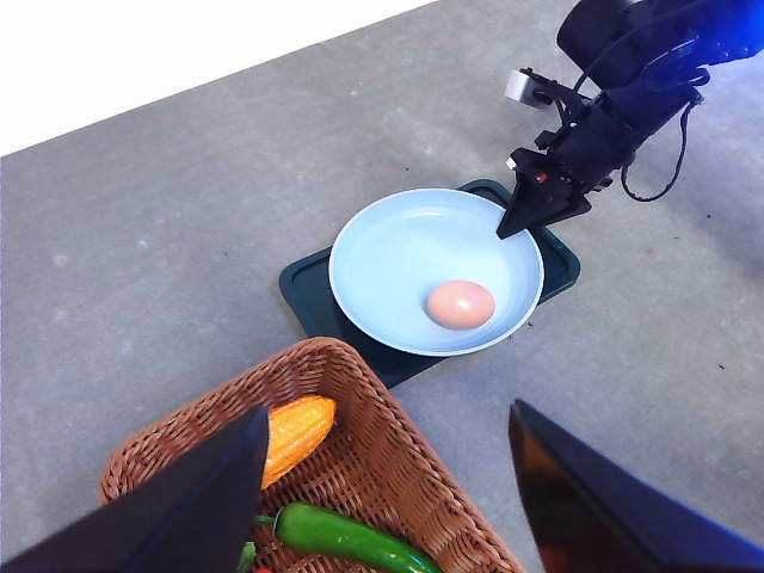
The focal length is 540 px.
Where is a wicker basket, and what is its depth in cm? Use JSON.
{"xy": [394, 442], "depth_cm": 39.3}
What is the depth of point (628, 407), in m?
0.467
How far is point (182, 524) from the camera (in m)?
0.082
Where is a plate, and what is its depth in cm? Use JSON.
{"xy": [394, 256], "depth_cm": 55.8}
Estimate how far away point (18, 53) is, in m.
0.590
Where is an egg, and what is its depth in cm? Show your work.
Position in the image: (461, 305)
Edge pixels: (426, 304), (494, 304)
Apparent span = 494 - 426 = 68 px
True span ~ 6.3 cm
Distance = focal length * true span / apparent span = 540 * 6.3 / 68 = 50.0 cm
